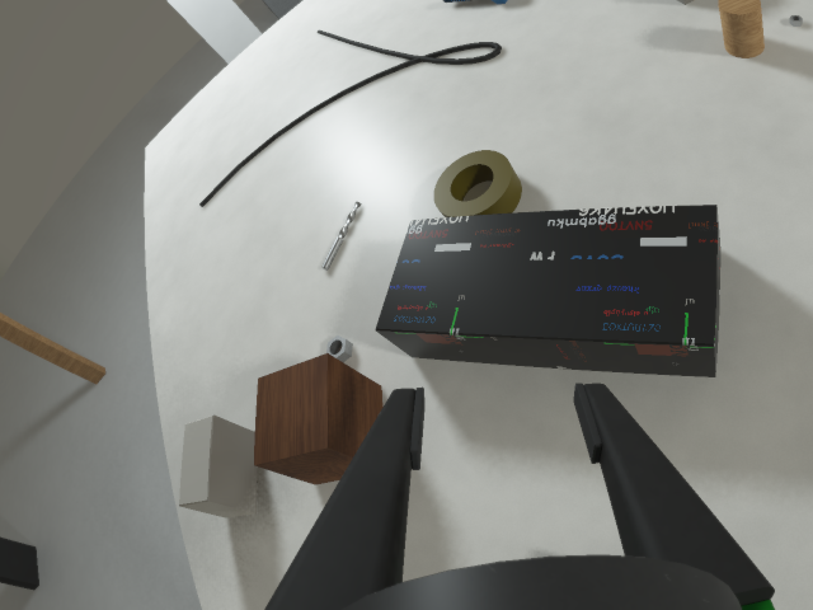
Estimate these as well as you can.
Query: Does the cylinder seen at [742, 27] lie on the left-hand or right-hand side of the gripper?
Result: right
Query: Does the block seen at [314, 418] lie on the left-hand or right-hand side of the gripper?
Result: left
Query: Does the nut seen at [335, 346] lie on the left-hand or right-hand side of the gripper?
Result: left
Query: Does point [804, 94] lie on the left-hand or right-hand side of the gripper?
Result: right
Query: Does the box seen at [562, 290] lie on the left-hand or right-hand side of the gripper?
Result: right
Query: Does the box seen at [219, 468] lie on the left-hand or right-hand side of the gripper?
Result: left
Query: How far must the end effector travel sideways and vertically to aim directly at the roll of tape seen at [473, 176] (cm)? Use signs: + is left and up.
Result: (0.1, 0.3)
